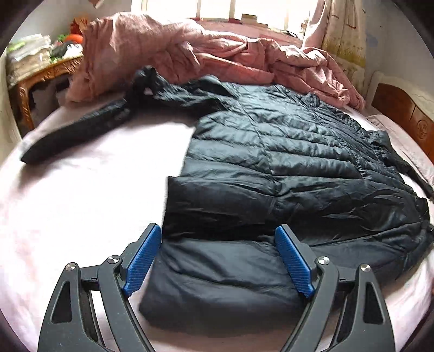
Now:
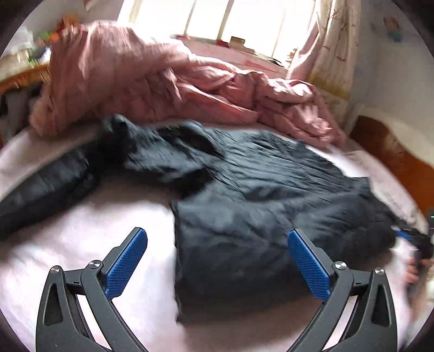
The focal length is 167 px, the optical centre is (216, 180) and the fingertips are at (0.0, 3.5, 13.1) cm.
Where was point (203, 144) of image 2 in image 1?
[219, 90]
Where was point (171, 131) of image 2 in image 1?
[192, 84]
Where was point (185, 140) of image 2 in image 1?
[204, 89]
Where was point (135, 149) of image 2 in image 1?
[162, 90]
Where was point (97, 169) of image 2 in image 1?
[133, 106]
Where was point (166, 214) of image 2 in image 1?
[186, 127]
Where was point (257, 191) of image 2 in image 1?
[264, 116]
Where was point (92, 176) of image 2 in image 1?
[129, 110]
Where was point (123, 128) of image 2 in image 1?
[153, 72]
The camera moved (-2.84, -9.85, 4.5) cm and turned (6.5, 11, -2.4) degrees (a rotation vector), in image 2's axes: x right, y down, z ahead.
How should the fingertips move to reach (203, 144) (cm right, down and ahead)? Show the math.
Match in image 1: (219, 90)
Lens distortion: too large to triangulate
Depth by eye ~ 31.3 cm
Right of the camera ~ -2.4 cm
Down from the camera ~ -7.0 cm
Offset = (right, down, depth) - fingertips = (-2.4, -7.0, 31.3) - (0.0, 3.5, 13.1) = (-2.4, -10.5, 18.2) cm
Is that point where the fingertips would close? no
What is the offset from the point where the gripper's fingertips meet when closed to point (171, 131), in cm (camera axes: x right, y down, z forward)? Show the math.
Match in image 1: (192, 84)
Lens distortion: too large to triangulate
Depth by eye ~ 33.2 cm
Right of the camera ~ -9.3 cm
Down from the camera ~ -10.5 cm
Offset = (right, down, depth) - fingertips = (-9.3, -10.5, 33.2) - (0.0, 3.5, 13.1) = (-9.3, -14.0, 20.1) cm
Is that point where the fingertips would close? no
